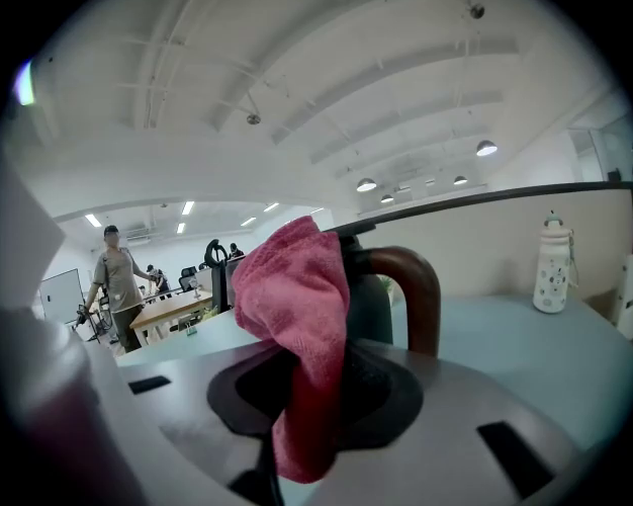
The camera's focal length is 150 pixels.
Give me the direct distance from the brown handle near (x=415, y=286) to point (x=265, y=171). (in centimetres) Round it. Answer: ~364 centimetres
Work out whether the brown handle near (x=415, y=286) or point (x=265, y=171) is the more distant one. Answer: point (x=265, y=171)
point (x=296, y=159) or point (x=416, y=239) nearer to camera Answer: point (x=416, y=239)
